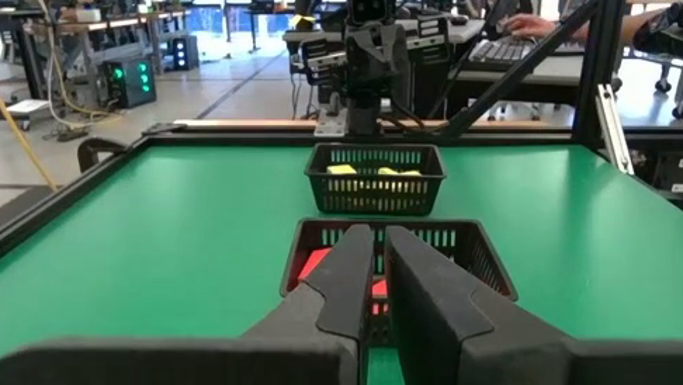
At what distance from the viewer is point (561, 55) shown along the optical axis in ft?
3.641

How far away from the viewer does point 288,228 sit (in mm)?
518

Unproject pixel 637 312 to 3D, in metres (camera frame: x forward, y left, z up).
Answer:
(0.386, -0.248, -0.101)

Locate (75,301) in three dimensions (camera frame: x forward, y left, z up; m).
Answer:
(0.396, 0.233, -0.095)

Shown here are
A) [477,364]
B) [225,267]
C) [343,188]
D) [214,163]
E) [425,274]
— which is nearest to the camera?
[477,364]

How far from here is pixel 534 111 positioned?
3.532ft

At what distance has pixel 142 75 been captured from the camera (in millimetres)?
4728

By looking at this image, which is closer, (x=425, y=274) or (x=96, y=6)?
(x=425, y=274)

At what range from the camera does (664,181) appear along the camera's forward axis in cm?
79.9

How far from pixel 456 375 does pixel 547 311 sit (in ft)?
1.209

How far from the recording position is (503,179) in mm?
646

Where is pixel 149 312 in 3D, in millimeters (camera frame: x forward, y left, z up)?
(385, 162, -101)

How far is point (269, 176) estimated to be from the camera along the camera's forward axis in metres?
0.661

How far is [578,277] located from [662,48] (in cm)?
58.2

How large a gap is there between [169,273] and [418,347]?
40.1cm

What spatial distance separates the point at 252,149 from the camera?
0.767 meters

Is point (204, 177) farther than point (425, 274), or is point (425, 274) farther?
point (204, 177)

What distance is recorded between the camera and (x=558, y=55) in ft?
3.640

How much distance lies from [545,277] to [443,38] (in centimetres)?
30.3

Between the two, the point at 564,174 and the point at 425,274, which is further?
the point at 564,174

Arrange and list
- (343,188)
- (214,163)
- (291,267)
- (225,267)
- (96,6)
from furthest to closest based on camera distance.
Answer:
(96,6), (214,163), (343,188), (225,267), (291,267)

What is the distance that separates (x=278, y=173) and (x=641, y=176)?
25.14 inches
